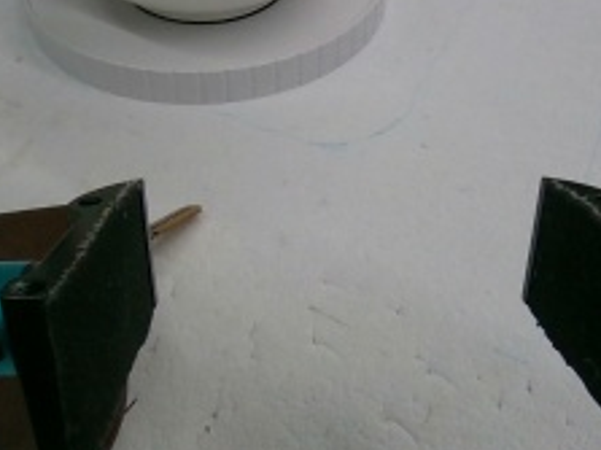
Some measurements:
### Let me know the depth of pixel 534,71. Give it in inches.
10 inches

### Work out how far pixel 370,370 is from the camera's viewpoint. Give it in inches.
6 inches

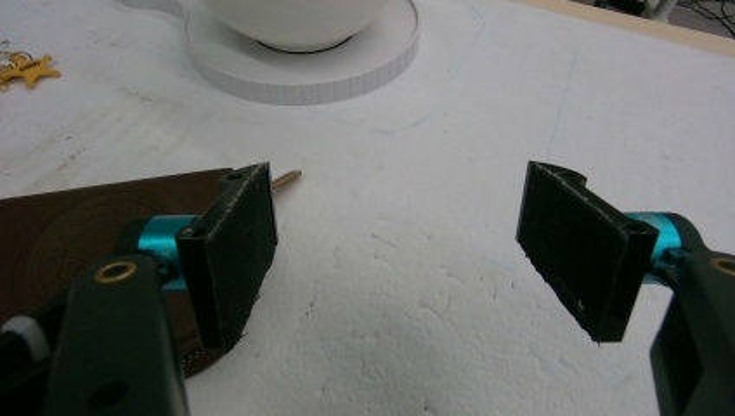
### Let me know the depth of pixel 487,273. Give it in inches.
6 inches

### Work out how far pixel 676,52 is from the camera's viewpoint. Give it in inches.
11 inches

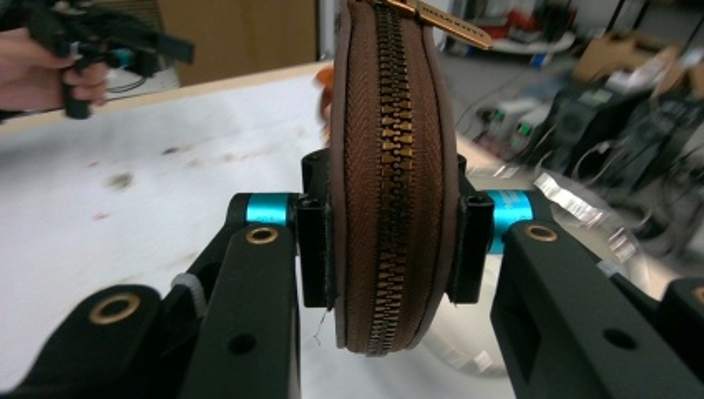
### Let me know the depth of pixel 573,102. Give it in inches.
51 inches

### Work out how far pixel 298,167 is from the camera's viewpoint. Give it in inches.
16 inches

